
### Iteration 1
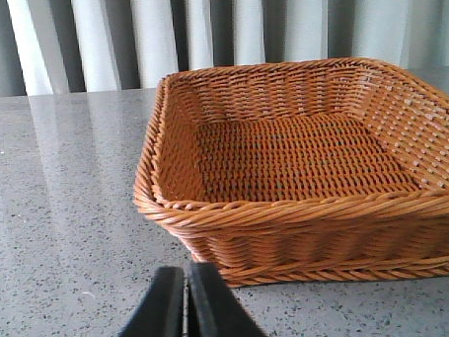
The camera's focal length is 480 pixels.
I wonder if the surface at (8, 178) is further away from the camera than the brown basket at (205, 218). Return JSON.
{"value": true}
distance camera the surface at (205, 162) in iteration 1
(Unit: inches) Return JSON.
{"value_in": 17.5}
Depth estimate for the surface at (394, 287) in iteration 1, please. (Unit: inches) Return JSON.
{"value_in": 11.4}

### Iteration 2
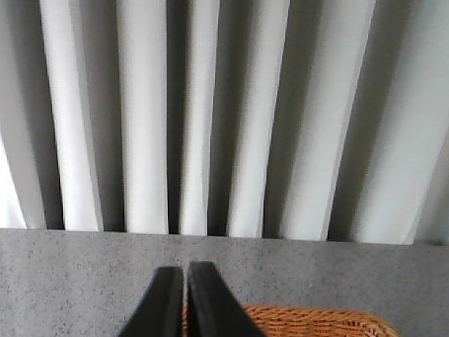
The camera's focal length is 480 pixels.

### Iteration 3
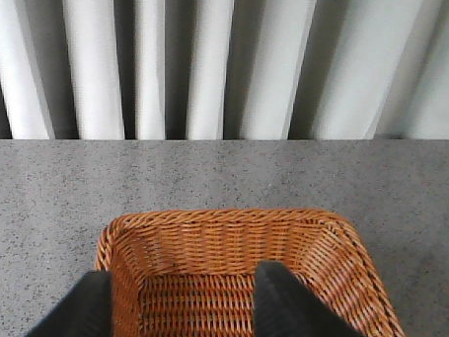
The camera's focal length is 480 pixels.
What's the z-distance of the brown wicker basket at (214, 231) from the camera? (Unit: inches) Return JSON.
{"value_in": 18.6}
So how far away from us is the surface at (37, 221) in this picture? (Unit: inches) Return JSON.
{"value_in": 21.0}
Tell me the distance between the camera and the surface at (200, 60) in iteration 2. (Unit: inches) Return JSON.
{"value_in": 22.6}

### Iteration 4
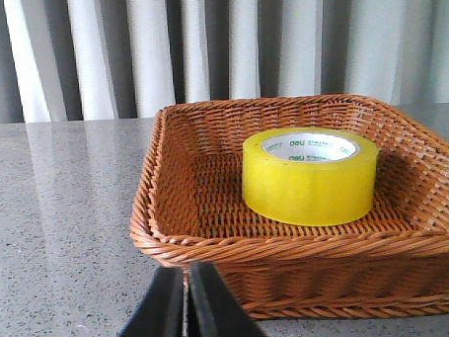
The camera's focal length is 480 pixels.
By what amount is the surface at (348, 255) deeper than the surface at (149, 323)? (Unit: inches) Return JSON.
{"value_in": 6.6}
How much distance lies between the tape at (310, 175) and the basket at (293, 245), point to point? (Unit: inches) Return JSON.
{"value_in": 5.1}
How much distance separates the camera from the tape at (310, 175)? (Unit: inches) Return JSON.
{"value_in": 14.8}
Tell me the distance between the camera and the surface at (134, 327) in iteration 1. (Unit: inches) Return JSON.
{"value_in": 3.3}
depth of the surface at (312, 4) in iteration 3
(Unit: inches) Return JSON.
{"value_in": 22.0}
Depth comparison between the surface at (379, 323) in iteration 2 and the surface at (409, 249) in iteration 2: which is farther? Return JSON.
{"value": "surface at (409, 249) in iteration 2"}
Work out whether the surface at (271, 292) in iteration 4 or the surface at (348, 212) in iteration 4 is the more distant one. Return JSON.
{"value": "surface at (348, 212) in iteration 4"}
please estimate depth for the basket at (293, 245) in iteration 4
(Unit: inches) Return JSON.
{"value_in": 10.0}
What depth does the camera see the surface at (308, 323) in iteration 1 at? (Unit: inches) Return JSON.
{"value_in": 10.5}
